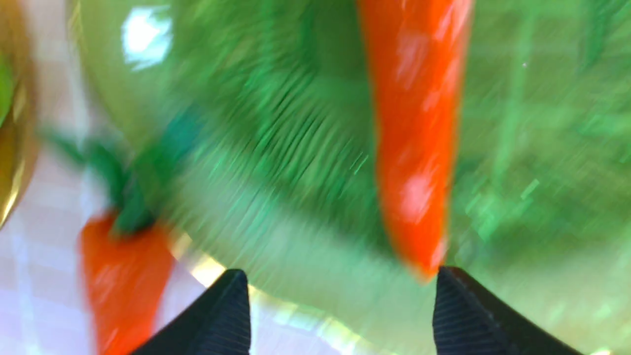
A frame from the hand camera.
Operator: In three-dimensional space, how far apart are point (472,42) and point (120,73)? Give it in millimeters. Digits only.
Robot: 131
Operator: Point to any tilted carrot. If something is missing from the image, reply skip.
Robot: (414,147)
